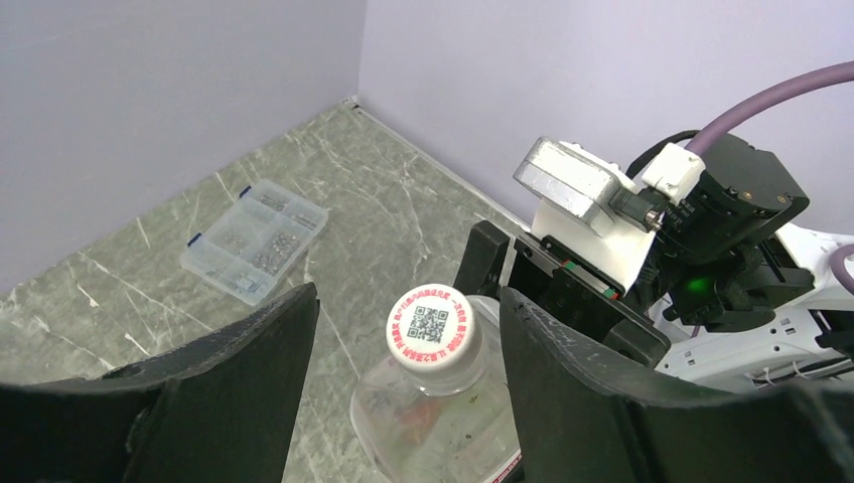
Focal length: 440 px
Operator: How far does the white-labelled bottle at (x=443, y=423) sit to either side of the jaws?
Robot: right by 13 mm
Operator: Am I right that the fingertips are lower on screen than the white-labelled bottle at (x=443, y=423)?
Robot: no
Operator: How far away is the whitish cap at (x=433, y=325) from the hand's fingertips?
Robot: about 16 mm
